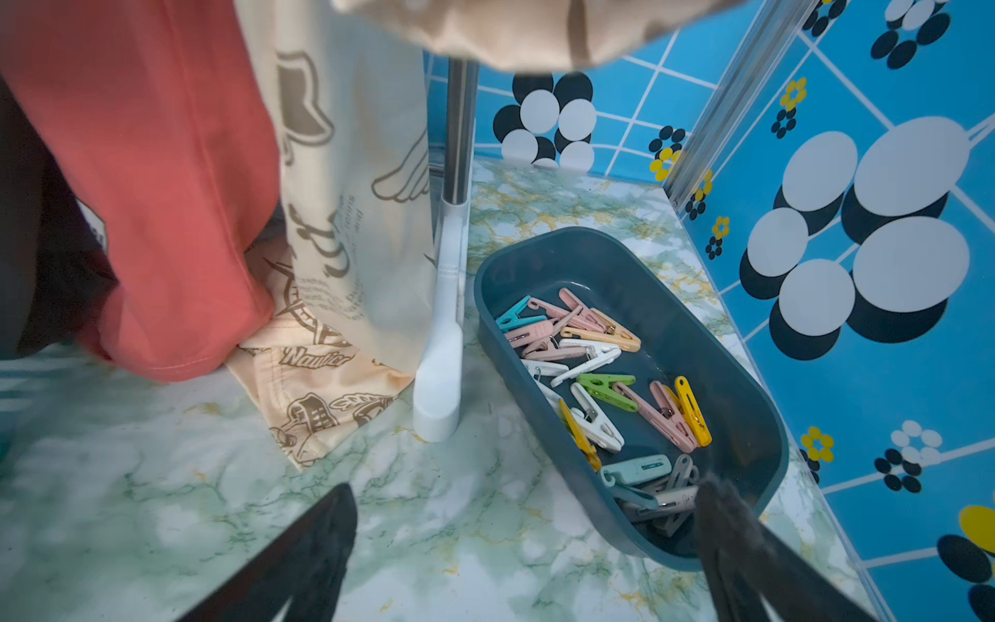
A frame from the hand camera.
What's the depth to the dark blue tray at (x=753, y=410) in inches? No need to be exact. Just the number.

11

Where is the dark blue tray at (x=753, y=410) left-right relative to the gripper fingers, and how far in inches? No need to be exact.

7 to the right

